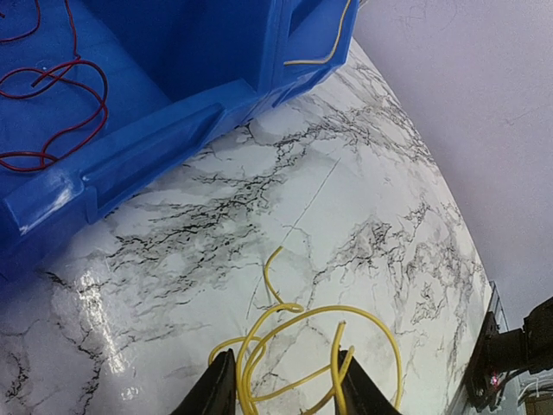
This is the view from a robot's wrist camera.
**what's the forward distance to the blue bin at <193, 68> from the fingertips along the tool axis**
11 centimeters

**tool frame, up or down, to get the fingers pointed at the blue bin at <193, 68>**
up

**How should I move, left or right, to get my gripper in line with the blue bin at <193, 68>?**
left

